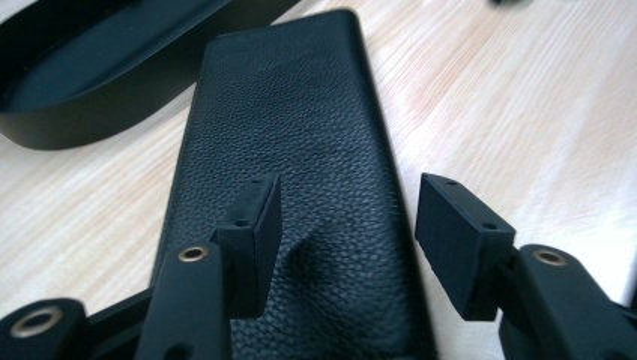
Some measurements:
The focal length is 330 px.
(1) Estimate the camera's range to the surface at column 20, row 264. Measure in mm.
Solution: 152 millimeters
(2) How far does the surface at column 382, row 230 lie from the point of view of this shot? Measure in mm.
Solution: 108 millimeters
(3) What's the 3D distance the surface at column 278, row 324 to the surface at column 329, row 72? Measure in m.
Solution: 0.123 meters
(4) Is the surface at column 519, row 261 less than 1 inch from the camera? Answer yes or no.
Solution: no
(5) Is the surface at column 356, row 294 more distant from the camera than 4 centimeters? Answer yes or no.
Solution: yes
